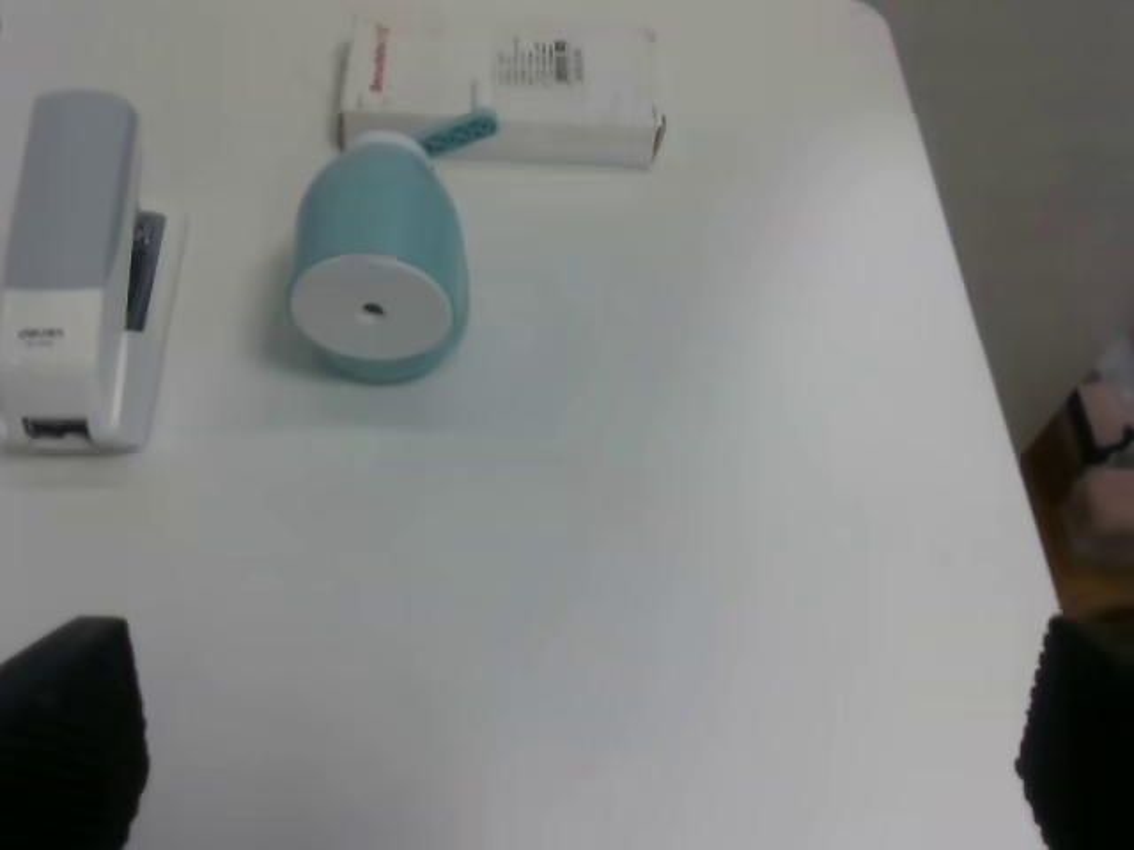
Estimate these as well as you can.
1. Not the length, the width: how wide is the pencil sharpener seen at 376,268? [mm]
About 64 millimetres
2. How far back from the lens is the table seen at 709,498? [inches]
About 17.1 inches
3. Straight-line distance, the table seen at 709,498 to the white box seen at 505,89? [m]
About 0.226 metres
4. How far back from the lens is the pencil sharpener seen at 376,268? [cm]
About 38.0 centimetres
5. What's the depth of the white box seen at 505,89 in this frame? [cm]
About 52.0 centimetres
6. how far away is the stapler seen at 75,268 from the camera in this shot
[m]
About 0.391 metres
